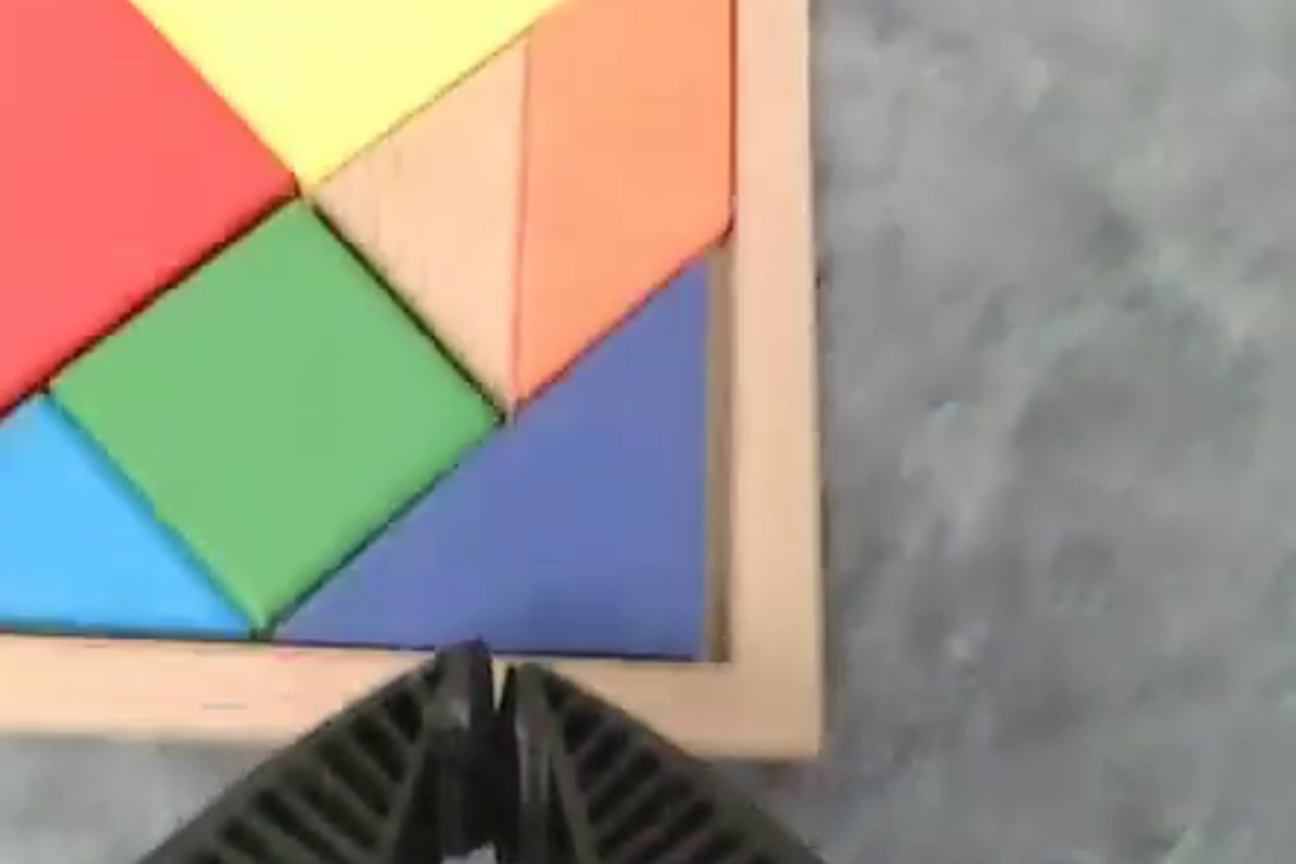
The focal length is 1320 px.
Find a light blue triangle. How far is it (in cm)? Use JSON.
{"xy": [27, 535], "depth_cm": 14.1}
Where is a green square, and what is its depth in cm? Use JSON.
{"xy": [272, 401], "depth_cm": 14.7}
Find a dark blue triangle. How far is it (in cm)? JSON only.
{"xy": [558, 547], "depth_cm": 15.1}
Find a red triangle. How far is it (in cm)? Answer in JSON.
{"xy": [39, 167], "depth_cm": 14.9}
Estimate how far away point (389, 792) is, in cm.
10.7
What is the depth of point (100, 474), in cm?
14.3
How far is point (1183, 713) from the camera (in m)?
0.160
